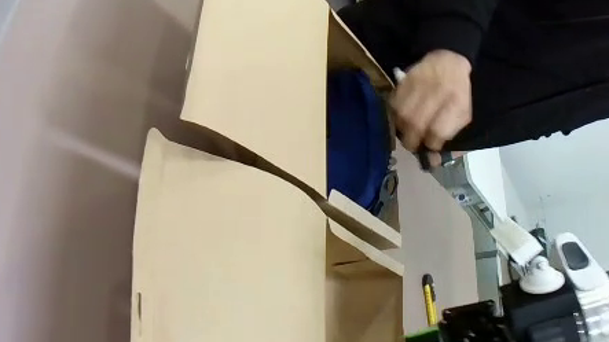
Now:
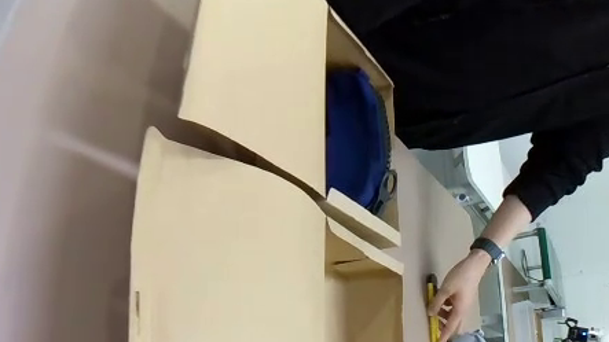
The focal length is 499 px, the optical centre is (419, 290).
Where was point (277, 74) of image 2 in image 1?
[277, 75]
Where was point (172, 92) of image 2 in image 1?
[174, 93]
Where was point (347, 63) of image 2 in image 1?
[348, 64]
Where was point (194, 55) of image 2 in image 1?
[195, 56]
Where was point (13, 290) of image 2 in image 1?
[14, 291]
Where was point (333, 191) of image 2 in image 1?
[334, 192]
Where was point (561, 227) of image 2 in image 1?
[560, 226]
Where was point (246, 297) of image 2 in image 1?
[247, 298]
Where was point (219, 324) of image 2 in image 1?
[220, 326]
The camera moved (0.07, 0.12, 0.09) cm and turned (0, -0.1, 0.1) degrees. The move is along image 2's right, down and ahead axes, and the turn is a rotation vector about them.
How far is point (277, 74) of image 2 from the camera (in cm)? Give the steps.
In image 1: (277, 75)
Lens distortion: too large to triangulate
Estimated depth: about 38.2 cm
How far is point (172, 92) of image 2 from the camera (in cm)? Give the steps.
In image 1: (174, 93)
Lens distortion: too large to triangulate
Estimated depth: about 37.5 cm
